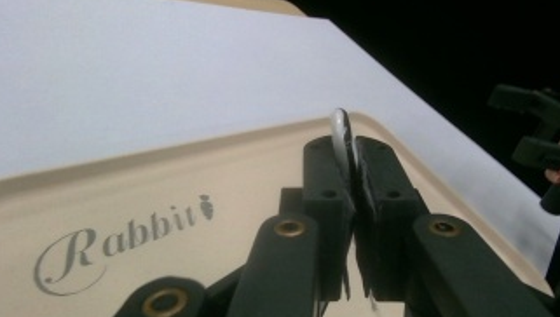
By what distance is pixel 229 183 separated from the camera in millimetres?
272

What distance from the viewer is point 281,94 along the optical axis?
1.321ft

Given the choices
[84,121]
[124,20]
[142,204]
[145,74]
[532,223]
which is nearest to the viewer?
[142,204]

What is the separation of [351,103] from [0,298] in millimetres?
383

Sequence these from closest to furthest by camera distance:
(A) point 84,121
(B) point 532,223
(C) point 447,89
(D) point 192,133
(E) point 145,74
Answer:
(A) point 84,121
(D) point 192,133
(E) point 145,74
(B) point 532,223
(C) point 447,89

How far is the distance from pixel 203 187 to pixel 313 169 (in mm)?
177

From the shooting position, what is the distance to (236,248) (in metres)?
0.236

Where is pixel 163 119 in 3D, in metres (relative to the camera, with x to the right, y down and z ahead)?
(-0.088, -0.030, 0.295)

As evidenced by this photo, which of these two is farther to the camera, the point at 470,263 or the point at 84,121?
the point at 84,121

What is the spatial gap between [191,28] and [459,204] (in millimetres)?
343

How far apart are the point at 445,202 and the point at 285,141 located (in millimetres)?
185

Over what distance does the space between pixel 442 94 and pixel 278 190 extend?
3.540 ft

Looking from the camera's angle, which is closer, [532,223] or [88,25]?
[88,25]

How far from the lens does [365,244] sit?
8.6 centimetres

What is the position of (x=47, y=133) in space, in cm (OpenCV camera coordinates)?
(-14.1, -1.6, 24.0)

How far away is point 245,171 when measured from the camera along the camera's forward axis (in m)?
0.288

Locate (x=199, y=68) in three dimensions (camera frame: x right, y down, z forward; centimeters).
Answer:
(-7.6, -8.7, 36.8)

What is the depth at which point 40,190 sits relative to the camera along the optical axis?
0.207 m

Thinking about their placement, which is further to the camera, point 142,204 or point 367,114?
point 367,114

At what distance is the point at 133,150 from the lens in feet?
0.851

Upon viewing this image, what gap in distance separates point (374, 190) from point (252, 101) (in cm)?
29.5

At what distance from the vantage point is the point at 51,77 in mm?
275

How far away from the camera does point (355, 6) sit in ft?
4.404
